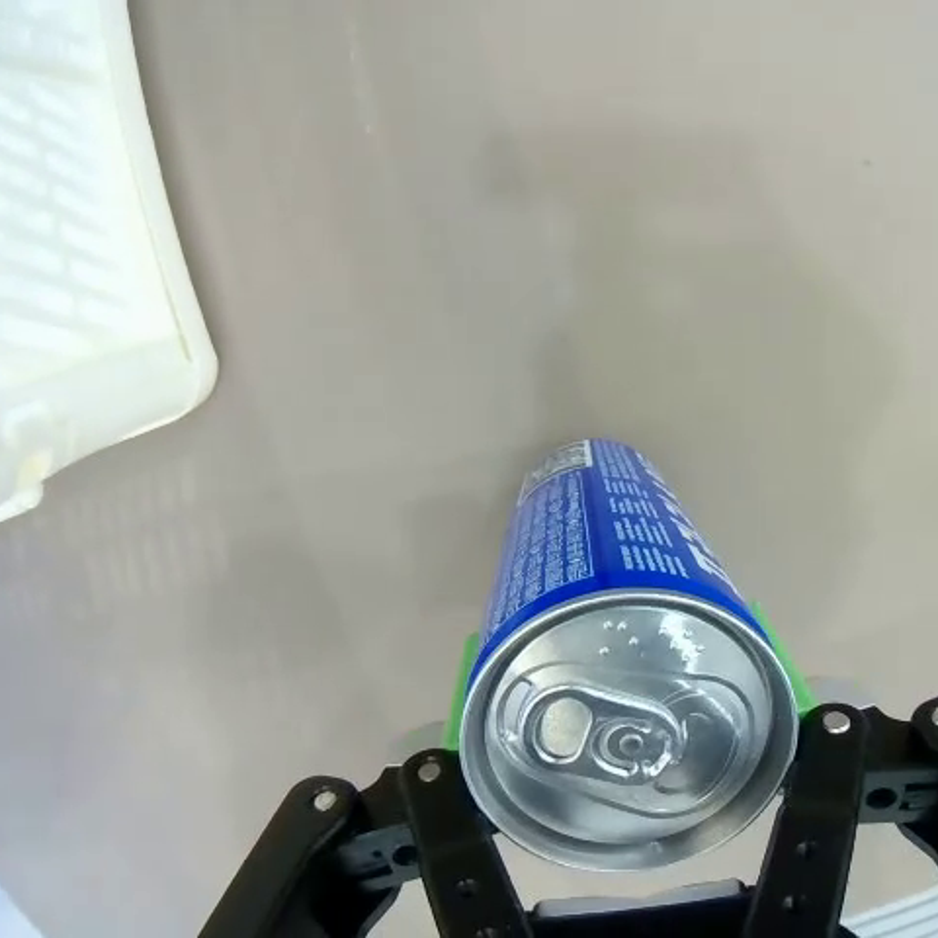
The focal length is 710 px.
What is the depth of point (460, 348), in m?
0.214
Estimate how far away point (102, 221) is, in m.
0.164
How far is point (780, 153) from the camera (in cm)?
19.5
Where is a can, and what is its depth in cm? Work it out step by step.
Location: (632, 724)
Edges: (462, 765), (733, 584)
Size in the image = sqrt((733 - 462)**2 + (765 - 584)**2) = 326 px
Actual size ~ 4.9 cm
Depth = focal length * actual size / size in the image = 710 * 4.9 / 326 = 10.7 cm
